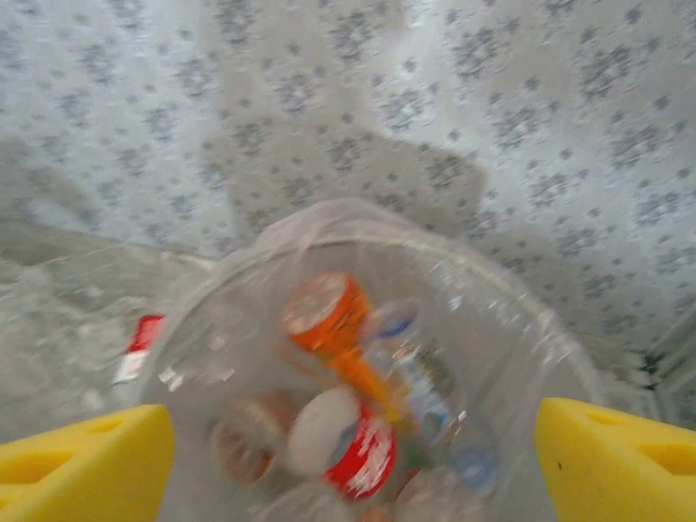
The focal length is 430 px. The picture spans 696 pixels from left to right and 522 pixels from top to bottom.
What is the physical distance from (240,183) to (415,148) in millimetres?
233

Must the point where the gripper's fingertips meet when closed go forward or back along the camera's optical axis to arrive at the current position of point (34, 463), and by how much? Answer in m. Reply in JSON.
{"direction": "back", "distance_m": 0.022}

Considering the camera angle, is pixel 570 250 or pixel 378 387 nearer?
pixel 378 387

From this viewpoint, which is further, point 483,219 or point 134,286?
point 134,286

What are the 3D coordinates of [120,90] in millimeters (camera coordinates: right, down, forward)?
(-269, -201, 494)

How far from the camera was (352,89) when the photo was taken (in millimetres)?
436

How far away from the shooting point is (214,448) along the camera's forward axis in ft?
1.016

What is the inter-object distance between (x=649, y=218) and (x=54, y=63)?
2.294 feet

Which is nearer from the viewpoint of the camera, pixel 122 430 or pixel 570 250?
pixel 122 430

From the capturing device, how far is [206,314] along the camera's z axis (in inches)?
10.94

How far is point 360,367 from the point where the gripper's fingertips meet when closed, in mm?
213

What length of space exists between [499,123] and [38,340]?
2.062 ft

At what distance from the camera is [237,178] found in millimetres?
551

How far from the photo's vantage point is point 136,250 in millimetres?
678

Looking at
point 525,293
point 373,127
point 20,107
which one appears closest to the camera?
point 525,293

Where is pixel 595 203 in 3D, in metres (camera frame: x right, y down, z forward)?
(0.273, -0.064, 0.468)

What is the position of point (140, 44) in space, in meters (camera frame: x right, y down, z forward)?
(-0.222, -0.232, 0.448)

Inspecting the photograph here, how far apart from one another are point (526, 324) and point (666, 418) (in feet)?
1.475

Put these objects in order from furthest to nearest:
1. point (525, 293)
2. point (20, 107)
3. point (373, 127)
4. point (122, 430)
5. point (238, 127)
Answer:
point (20, 107), point (238, 127), point (373, 127), point (525, 293), point (122, 430)

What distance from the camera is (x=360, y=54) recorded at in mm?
411

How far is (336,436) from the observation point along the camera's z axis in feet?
0.919

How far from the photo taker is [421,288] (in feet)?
1.086

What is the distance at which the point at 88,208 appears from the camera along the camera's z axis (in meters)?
0.653

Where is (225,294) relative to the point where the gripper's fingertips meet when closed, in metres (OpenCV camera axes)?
(-0.085, -0.013, 0.194)

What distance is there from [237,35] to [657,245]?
20.37 inches

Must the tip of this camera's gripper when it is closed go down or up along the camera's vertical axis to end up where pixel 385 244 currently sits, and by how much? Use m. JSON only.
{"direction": "up", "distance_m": 0.049}

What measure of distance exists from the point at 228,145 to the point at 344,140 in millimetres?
146
